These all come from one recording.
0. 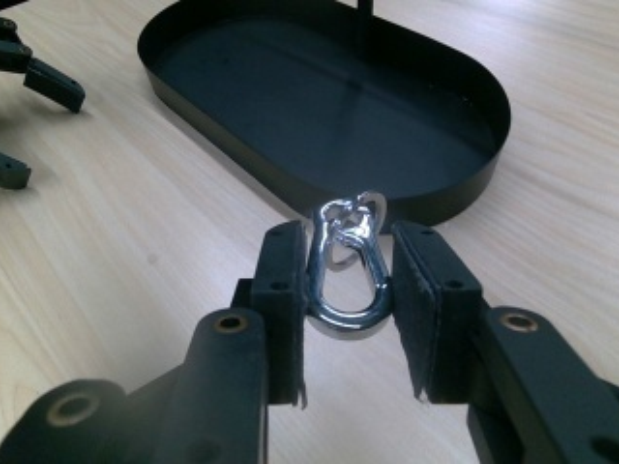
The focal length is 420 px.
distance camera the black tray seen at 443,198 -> 21.2 centimeters.
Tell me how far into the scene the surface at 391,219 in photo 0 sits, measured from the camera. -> 21.7 centimeters.
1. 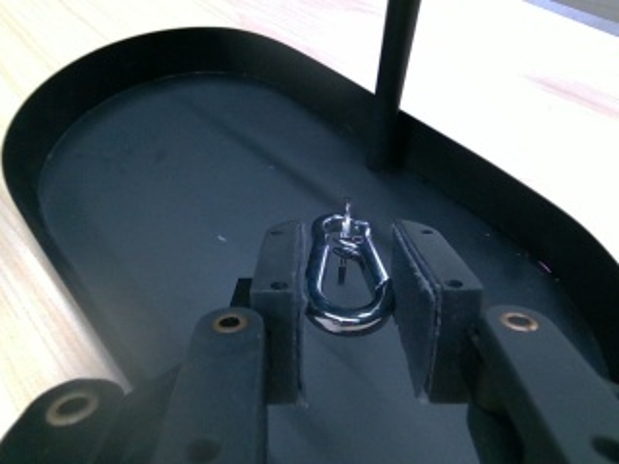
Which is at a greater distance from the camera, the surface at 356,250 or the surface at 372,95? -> The surface at 372,95.
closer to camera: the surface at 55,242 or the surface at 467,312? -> The surface at 467,312.
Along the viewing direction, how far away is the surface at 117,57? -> 23.9 centimeters.
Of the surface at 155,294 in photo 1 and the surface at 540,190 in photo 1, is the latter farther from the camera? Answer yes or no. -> Yes.
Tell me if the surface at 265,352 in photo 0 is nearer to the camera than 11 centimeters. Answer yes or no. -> Yes.
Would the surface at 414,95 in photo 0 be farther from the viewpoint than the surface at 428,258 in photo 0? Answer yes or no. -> Yes.
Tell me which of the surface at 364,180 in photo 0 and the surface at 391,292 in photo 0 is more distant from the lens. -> The surface at 364,180 in photo 0.
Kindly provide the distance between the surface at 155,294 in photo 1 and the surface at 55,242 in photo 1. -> 5.8 centimeters.
